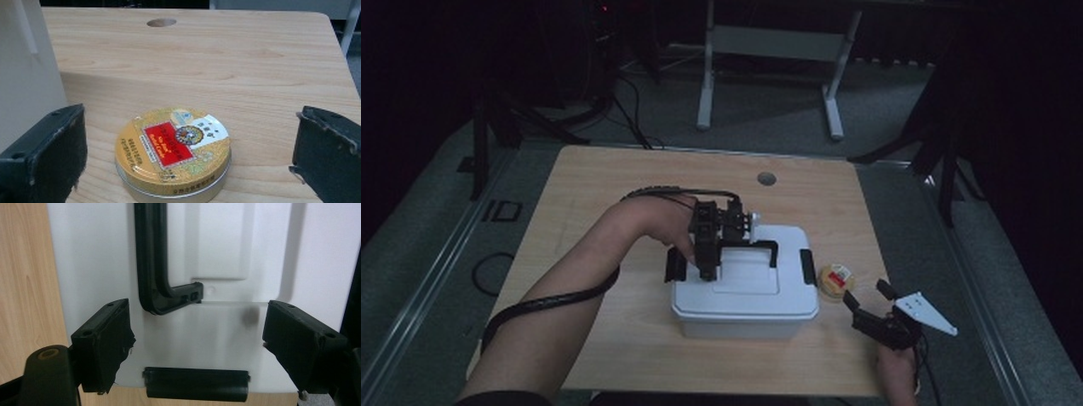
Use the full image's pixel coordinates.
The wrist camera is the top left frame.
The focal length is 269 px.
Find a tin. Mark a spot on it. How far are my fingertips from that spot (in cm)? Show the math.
Where the fingertips would meet: at (184, 123), depth ~ 11.2 cm
Tin: at (171, 156), depth ~ 15.4 cm
Ahead = object depth - fingertip depth = 15.4 - 11.2 = 4.2 cm
Right of the fingertips ~ -0.4 cm
Down from the fingertips ~ 2.2 cm
Total distance = sqrt(ahead**2 + right**2 + down**2) = sqrt(4.2**2 + (-0.4)**2 + 2.2**2) = 4.8 cm
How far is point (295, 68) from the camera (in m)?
0.284
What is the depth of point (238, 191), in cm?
16.0
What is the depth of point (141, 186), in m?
0.146
